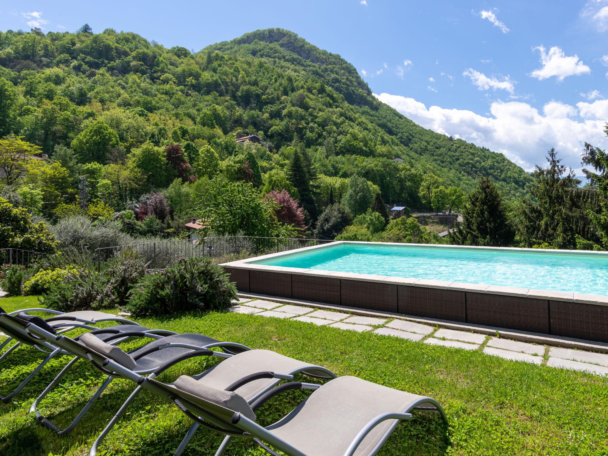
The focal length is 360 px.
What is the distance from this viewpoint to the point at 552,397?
2.93m

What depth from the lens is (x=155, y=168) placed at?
51.2 meters

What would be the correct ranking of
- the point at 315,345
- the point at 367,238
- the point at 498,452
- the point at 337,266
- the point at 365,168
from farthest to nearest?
the point at 365,168, the point at 367,238, the point at 337,266, the point at 315,345, the point at 498,452

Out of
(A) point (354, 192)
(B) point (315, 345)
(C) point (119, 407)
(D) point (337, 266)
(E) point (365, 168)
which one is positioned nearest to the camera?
(C) point (119, 407)

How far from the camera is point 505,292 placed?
202 inches

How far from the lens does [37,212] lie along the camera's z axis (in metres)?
25.6

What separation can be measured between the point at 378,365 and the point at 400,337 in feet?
4.10

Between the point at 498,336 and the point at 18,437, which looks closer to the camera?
the point at 18,437

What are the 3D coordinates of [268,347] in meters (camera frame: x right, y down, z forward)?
(-0.41, 1.40, 4.20)

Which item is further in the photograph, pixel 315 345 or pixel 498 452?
pixel 315 345

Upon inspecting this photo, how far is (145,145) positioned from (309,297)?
52046 millimetres

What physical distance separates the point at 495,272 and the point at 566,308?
550 cm

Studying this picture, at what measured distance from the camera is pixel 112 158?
172 feet

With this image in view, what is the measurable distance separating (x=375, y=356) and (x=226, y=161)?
180 ft

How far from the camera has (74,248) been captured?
32.8 ft

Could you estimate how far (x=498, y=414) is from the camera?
8.82ft

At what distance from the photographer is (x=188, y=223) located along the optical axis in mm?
36562

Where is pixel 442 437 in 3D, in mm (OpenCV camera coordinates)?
(956, 1445, 2463)

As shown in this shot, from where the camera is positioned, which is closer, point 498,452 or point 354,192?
point 498,452

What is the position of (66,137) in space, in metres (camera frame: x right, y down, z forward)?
(-37.34, -14.29, 56.31)

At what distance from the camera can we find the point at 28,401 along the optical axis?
3.07m

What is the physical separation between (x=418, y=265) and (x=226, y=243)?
20.4ft

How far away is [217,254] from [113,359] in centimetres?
951
